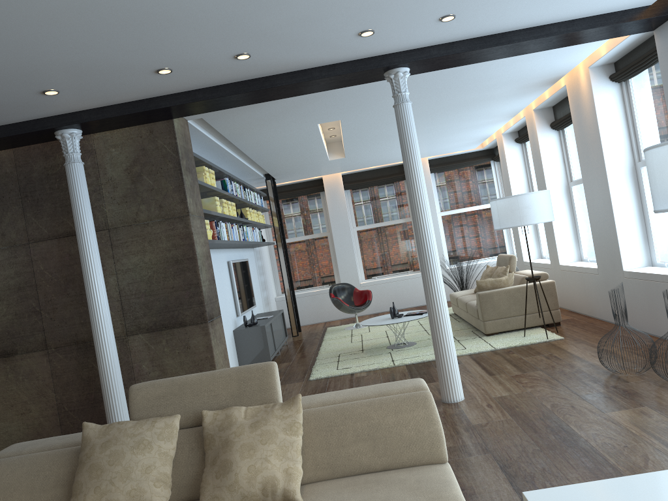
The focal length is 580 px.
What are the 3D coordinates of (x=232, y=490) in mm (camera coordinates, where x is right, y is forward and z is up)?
(-452, 2580, -1072)

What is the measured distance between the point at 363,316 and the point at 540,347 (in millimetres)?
5856

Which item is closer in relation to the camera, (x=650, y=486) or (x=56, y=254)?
(x=650, y=486)

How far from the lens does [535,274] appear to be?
7660 millimetres

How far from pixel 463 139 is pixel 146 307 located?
6854 mm

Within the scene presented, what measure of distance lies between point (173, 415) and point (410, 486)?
120cm

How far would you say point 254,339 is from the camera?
793cm

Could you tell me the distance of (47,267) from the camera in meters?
5.39

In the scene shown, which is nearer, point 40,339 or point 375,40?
point 375,40

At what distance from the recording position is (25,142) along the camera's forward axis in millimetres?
5235

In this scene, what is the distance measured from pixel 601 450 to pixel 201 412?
7.80 ft

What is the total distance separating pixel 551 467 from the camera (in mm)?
3366

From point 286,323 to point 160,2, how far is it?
9340 mm

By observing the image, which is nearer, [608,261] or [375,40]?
[375,40]

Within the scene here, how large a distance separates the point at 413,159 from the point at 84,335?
342 centimetres

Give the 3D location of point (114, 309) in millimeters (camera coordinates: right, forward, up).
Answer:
(-2038, 5370, -548)

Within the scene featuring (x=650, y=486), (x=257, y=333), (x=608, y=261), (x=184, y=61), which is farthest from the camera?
(x=257, y=333)

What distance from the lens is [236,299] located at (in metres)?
8.31

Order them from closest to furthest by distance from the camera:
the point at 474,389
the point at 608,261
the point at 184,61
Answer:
the point at 184,61 < the point at 474,389 < the point at 608,261

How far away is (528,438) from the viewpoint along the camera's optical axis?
386 centimetres

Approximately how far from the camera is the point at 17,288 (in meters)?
5.40

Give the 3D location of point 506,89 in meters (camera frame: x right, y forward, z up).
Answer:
(2.05, 6.87, 1.92)

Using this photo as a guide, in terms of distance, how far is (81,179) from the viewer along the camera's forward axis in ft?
16.7
